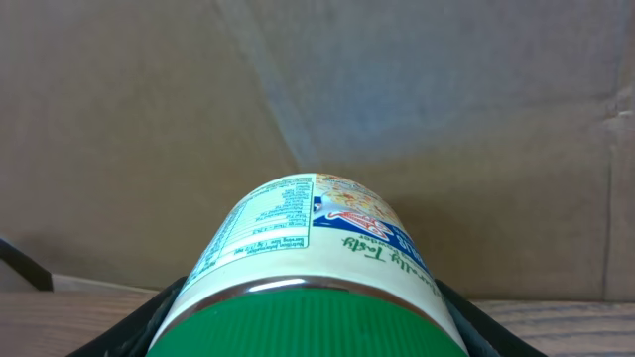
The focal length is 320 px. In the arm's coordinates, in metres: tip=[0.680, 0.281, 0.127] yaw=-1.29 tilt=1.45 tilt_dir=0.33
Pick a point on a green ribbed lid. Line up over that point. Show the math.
Green ribbed lid: at (292, 322)
Going straight down, the gripper lands at: (314, 295)
Gap right in the image ~ 0.008 m, after correcting for the viewing angle (in raw pixels, the point is left of the landing spot)
Gap up in the image ~ -0.028 m
Image right, in the arm's axes = (cos(yaw), sin(yaw)) = (cos(-1.29), sin(-1.29)) = (0.277, -0.961)
Image up, in the arm's axes = (-sin(yaw), cos(yaw)) = (0.961, 0.277)
Move = gap right * image right + gap up * image up = 0.008 * (0.277, -0.961) + (-0.028) * (0.961, 0.277) = (-0.025, -0.015) m
Target = tip + move = (0.680, 0.281) + (-0.025, -0.015) = (0.655, 0.266) m
Length of the move = sqrt((-0.025)**2 + (-0.015)**2) = 0.029 m
Lined up before moving (within 0.02 m)? 0.029 >= 0.02, so no
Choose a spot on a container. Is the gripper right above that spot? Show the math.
Container: at (310, 286)
Going straight down, the gripper lands at: (314, 295)
Gap right in the image ~ 0.011 m
Gap up in the image ~ -0.021 m, after correcting for the viewing angle (in raw pixels, the point is above the landing spot)
Image right, in the arm's axes = (cos(yaw), sin(yaw)) = (cos(-1.29), sin(-1.29)) = (0.277, -0.961)
Image up, in the arm's axes = (-sin(yaw), cos(yaw)) = (0.961, 0.277)
Move = gap right * image right + gap up * image up = 0.011 * (0.277, -0.961) + (-0.021) * (0.961, 0.277) = (-0.017, -0.016) m
Target = tip + move = (0.680, 0.281) + (-0.017, -0.016) = (0.663, 0.265) m
Length of the move = sqrt((-0.017)**2 + (-0.016)**2) = 0.023 m
Lined up (within 0.02 m)? 0.023 >= 0.02, so no
